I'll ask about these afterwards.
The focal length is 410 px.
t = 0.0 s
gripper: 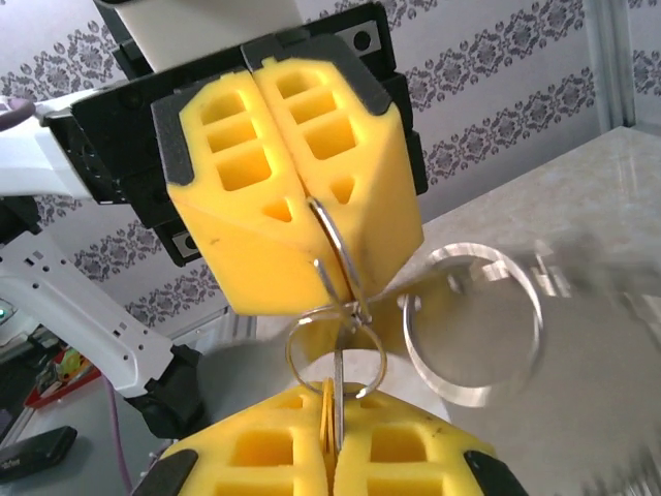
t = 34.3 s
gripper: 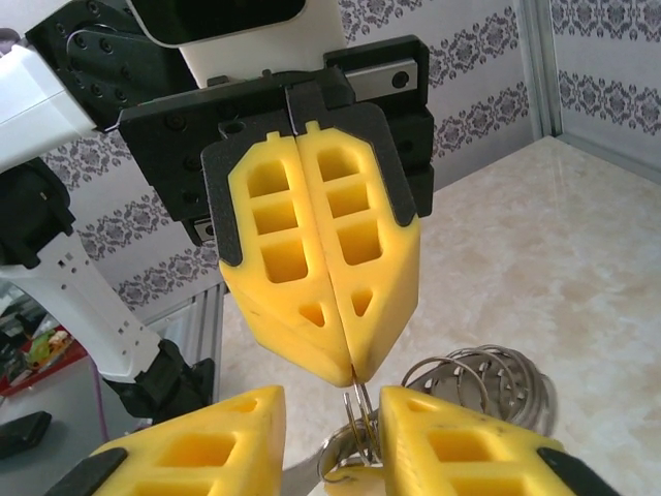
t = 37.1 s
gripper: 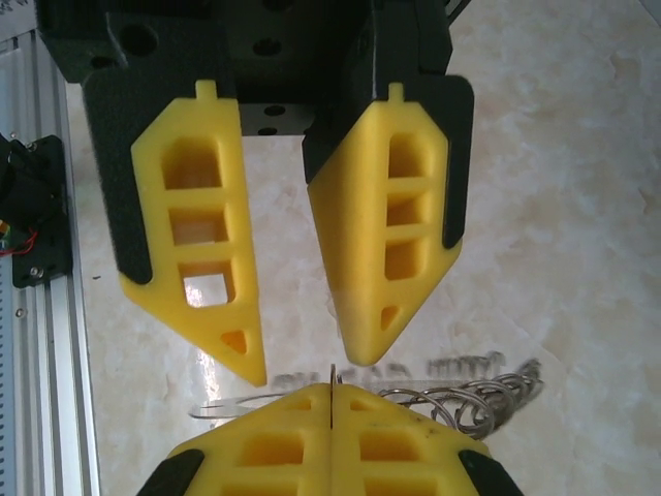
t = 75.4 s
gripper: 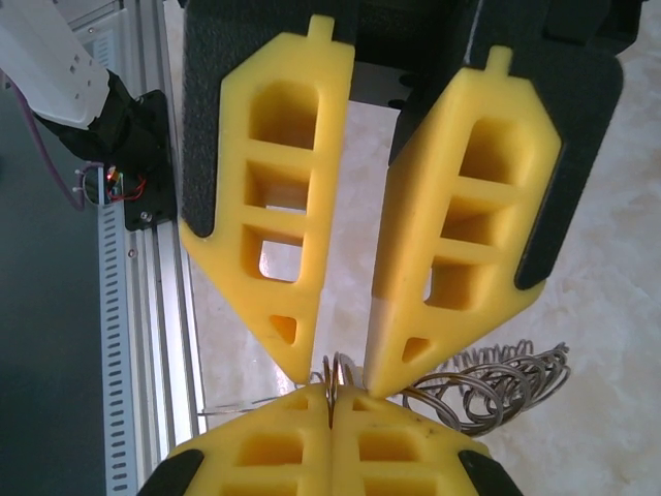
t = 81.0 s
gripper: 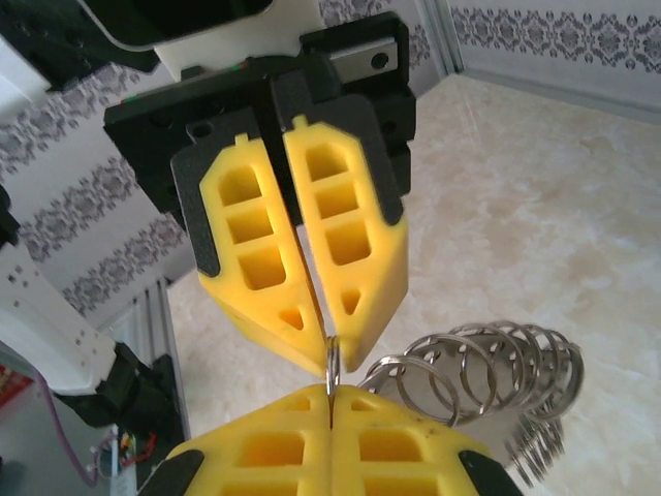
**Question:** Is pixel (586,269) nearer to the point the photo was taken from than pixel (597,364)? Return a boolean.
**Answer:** False

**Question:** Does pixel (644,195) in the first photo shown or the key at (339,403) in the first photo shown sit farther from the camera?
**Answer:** Pixel (644,195) in the first photo shown

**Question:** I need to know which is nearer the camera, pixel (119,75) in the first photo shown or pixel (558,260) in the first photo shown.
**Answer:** Pixel (558,260) in the first photo shown

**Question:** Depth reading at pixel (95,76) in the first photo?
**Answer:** 59.7 centimeters

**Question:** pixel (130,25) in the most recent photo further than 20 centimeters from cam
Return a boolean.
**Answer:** False

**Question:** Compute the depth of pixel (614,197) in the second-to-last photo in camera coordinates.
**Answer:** 37.3 centimeters

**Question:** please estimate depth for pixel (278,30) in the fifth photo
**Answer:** 13.1 centimeters

